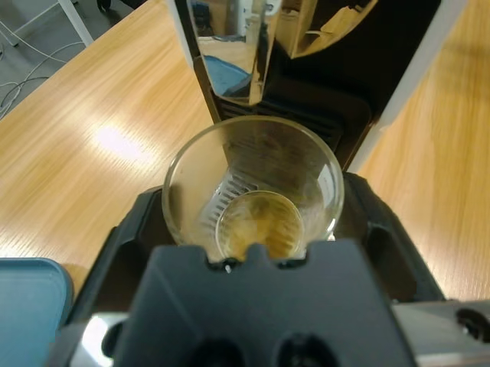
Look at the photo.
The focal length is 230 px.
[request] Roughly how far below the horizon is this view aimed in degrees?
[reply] approx. 60°
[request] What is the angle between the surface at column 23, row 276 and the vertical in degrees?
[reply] approx. 89°
